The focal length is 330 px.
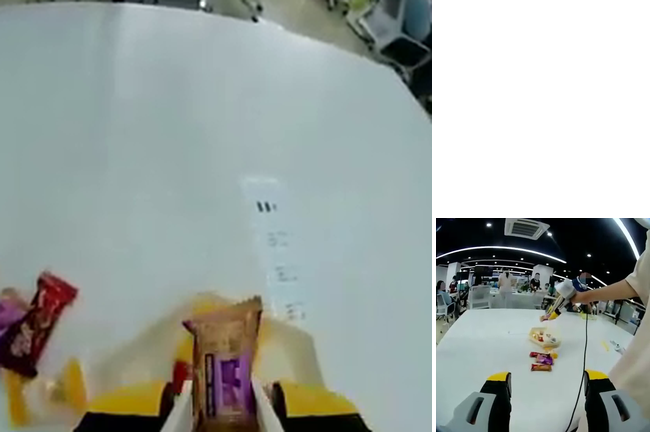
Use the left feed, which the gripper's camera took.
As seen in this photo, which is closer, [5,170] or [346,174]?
[5,170]

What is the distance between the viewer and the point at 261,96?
0.505 meters

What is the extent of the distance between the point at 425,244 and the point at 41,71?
644 millimetres

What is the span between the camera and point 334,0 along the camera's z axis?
329.7cm

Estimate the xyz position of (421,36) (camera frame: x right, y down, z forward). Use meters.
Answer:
(1.298, -1.162, 1.587)

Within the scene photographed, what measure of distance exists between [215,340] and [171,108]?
0.362 metres

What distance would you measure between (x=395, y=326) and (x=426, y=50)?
2.120 metres

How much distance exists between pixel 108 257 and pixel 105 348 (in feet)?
0.282

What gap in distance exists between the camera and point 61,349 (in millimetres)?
244

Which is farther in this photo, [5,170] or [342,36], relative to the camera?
[342,36]

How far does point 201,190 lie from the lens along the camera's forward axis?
0.374 meters

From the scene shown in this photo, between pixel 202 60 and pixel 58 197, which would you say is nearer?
pixel 58 197

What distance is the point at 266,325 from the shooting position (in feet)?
0.932

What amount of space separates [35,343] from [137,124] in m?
0.278

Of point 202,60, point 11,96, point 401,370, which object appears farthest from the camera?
point 202,60

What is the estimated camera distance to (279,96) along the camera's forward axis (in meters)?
0.522

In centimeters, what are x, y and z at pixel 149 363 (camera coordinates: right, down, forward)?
(-5.7, 12.5, 25.7)

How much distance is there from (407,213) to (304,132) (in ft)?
0.715

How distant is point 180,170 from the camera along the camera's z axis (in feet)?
1.245

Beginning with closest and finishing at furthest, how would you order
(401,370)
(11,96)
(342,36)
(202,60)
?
(401,370) < (11,96) < (202,60) < (342,36)

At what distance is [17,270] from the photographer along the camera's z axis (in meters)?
0.265

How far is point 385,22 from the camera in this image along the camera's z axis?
171.5 centimetres

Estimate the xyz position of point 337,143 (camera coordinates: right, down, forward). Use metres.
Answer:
(0.197, -0.120, 0.507)
